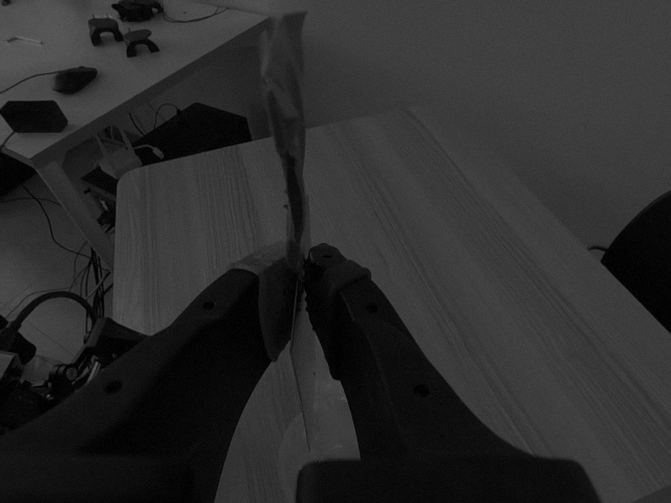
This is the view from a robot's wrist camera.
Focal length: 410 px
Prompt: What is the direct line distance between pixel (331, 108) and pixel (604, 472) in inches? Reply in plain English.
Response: Close to 46.5 inches.

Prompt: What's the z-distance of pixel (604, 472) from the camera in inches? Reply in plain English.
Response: I'd say 14.6 inches.

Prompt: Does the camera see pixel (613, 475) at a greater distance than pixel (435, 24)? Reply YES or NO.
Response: NO

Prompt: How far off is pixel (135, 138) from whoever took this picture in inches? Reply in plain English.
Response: Approximately 59.9 inches.

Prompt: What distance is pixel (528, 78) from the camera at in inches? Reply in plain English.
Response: Around 34.9 inches.

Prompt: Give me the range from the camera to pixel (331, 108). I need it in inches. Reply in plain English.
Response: I'd say 51.7 inches.

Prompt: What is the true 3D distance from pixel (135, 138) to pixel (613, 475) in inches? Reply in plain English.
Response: Best guess: 65.3 inches.

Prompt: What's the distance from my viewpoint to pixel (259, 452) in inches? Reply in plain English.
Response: Roughly 15.4 inches.

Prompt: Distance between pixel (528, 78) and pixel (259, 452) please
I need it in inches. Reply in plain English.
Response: I get 35.3 inches.

